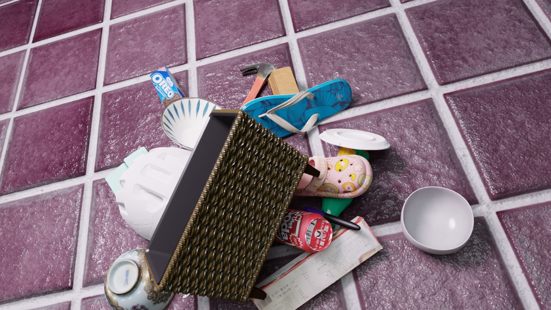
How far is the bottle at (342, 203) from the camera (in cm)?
85.9
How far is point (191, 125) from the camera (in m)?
0.950
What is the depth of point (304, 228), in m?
0.768
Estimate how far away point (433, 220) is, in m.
0.753
